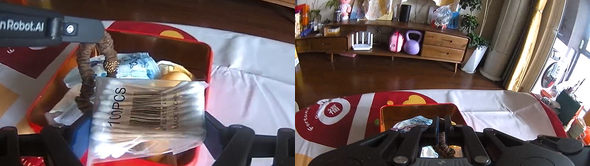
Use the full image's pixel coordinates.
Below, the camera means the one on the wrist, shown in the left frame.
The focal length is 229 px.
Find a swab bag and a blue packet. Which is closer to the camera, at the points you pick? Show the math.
Swab bag: at (151, 114), depth ≈ 12.5 cm
Blue packet: at (138, 65), depth ≈ 25.9 cm
Compare the depths: 12.5 < 25.9
Closer: swab bag
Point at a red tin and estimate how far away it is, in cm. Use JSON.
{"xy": [202, 49], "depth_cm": 29.6}
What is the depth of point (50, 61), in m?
0.37
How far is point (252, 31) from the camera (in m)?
1.27
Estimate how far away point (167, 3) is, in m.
1.54
